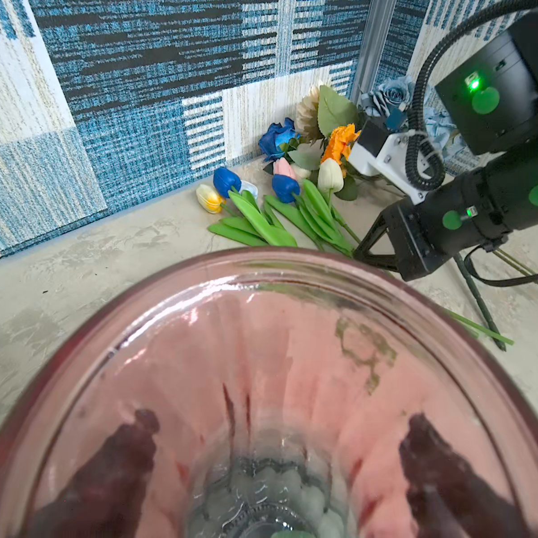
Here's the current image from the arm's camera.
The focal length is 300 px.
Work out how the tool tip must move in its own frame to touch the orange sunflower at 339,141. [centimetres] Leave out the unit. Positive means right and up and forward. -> (9.8, 3.6, 39.5)
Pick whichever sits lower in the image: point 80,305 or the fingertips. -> The fingertips.
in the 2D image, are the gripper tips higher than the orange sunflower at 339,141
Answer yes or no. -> No.
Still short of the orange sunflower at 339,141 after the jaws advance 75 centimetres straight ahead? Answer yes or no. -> No.
